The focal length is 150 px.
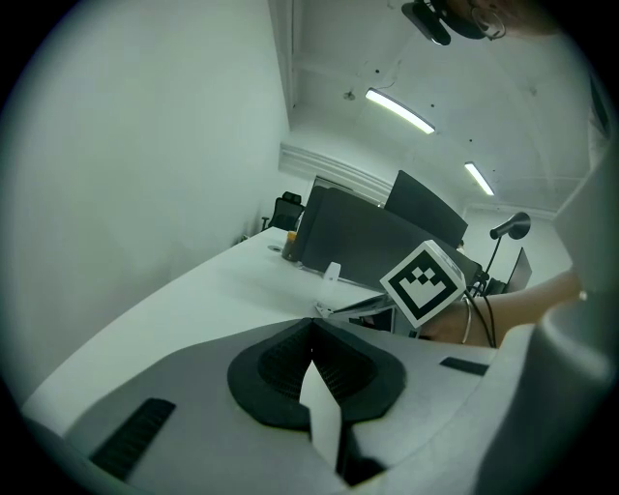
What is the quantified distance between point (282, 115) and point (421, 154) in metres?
3.206

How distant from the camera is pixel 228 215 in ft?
5.090

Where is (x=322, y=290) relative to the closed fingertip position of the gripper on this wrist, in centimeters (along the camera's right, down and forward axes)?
(2.2, 5.7, 24.6)

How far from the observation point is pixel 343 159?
2.842 meters

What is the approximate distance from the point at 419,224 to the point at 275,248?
0.638 m

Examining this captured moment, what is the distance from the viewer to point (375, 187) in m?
2.975

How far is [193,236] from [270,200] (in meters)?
2.315

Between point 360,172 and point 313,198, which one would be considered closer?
point 313,198

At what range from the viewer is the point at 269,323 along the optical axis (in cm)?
19.9

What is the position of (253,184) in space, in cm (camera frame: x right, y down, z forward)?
(-84.0, -92.6, 198.3)

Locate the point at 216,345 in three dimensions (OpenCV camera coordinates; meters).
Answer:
(-0.051, 0.054, 0.061)

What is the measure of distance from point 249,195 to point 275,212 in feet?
2.029

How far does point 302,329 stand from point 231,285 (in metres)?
0.211

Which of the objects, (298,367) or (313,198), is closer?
(298,367)

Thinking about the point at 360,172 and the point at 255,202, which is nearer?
the point at 255,202

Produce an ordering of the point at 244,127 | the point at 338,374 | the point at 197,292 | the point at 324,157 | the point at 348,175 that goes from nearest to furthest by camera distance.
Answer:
the point at 338,374, the point at 197,292, the point at 244,127, the point at 324,157, the point at 348,175

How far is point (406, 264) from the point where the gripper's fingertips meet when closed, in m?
0.110

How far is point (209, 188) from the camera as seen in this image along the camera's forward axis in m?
1.047

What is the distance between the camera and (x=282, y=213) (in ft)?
8.225

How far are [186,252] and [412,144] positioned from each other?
4.426m

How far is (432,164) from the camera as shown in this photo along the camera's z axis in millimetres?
2779

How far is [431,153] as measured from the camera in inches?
96.69

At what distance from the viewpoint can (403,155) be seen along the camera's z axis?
2.777 m

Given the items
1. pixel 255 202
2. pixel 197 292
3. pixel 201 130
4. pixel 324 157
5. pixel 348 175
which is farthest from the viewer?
pixel 348 175

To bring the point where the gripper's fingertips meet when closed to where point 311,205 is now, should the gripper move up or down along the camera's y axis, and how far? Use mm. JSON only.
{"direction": "up", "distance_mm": 170}

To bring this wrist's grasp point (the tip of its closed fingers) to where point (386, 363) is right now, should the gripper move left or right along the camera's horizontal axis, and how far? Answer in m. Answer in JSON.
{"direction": "right", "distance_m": 0.025}

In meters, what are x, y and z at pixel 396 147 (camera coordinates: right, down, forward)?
(1.999, -2.327, 2.738)
